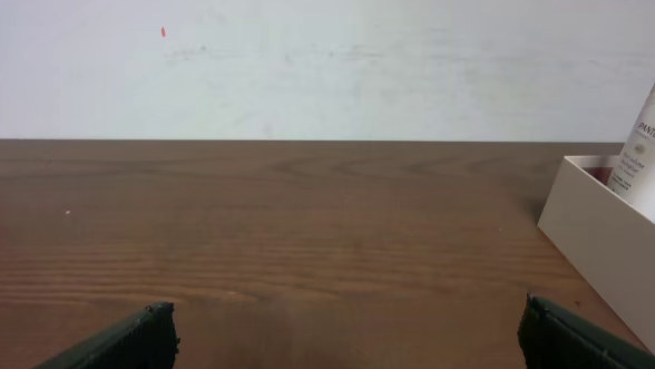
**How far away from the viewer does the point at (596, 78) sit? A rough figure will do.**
about 58 centimeters

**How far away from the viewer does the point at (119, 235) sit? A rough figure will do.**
about 39 centimeters

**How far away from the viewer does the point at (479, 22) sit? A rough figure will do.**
about 53 centimeters

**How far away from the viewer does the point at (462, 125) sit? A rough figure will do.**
about 62 centimeters

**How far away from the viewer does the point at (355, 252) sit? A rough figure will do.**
about 37 centimeters

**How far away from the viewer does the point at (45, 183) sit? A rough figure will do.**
about 48 centimeters

